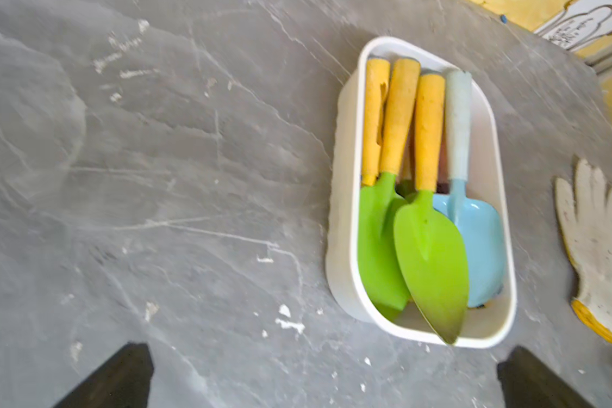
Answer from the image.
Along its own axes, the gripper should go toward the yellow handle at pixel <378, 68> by 6 cm right and 1 cm up.
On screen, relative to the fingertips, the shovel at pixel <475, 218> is higher.
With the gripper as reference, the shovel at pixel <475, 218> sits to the right.
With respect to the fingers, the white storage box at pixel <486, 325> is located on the right.
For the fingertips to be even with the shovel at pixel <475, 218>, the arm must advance 21 cm.
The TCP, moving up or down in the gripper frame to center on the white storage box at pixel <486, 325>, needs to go 16 cm down.
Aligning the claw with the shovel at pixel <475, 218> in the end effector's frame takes 14 cm right and 11 cm down.
